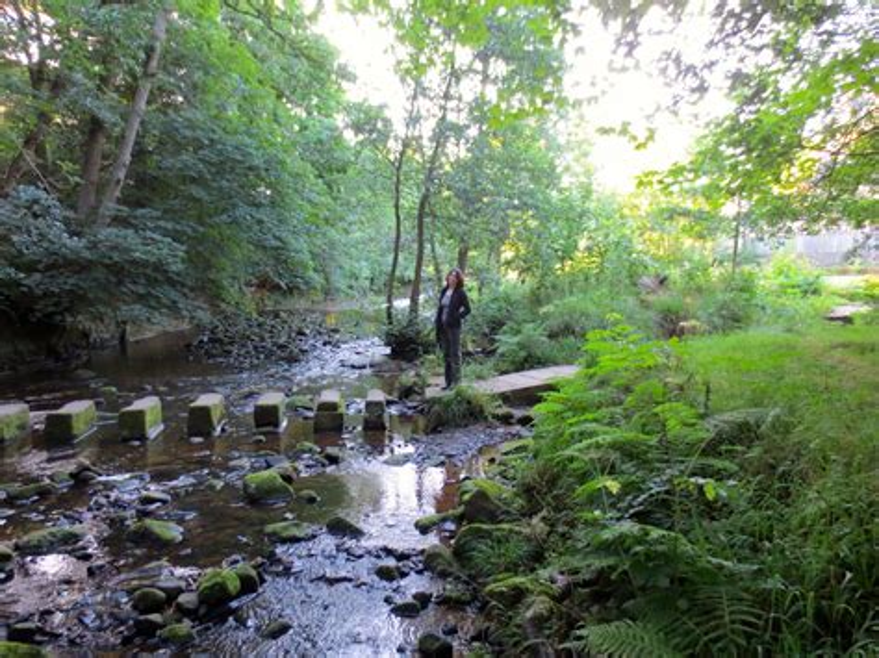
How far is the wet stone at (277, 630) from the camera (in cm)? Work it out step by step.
Opposite edges: (261, 636), (290, 622)
True size ≈ 19.6 cm
Size in the image = √((290 - 261)² + (636 - 622)²) = 32 px
Focal length ≈ 570 px
Depth = focal length × true size / size in the image = 570 × 19.6 / 32 = 349.1 cm
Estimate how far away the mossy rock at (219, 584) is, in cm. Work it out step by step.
Opposite edges: (197, 587), (241, 587)
True size ≈ 29.6 cm
Size in the image = 241 - 197 = 44 px
Depth = focal length × true size / size in the image = 570 × 29.6 / 44 = 383.5 cm
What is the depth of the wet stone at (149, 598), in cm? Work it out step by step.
Opposite edges: (131, 600), (167, 600)
True size ≈ 23.4 cm
Size in the image = 167 - 131 = 36 px
Depth = focal length × true size / size in the image = 570 × 23.4 / 36 = 370.5 cm
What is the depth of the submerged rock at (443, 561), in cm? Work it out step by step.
Opposite edges: (424, 566), (458, 566)
True size ≈ 25.5 cm
Size in the image = 458 - 424 = 34 px
Depth = focal length × true size / size in the image = 570 × 25.5 / 34 = 427.5 cm
